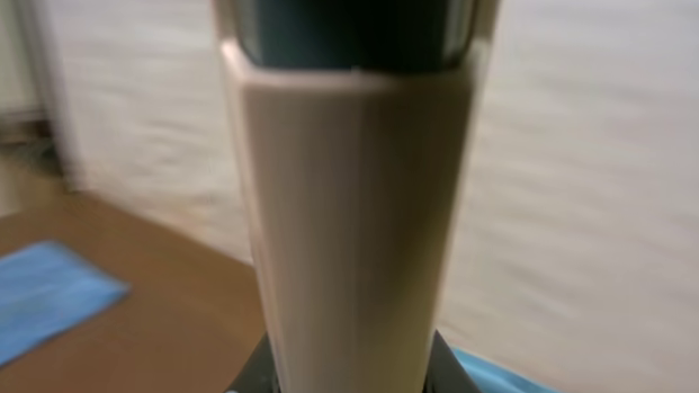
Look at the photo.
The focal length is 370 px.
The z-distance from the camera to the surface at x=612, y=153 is 38.6 cm.
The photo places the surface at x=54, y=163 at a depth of 104.2 cm.
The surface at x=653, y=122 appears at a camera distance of 36.2 cm.
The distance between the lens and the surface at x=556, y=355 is 48.1 cm.
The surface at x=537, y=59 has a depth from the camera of 39.5 cm.
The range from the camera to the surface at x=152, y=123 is 77.2 cm.
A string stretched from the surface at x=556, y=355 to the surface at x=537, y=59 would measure 37.4 cm.
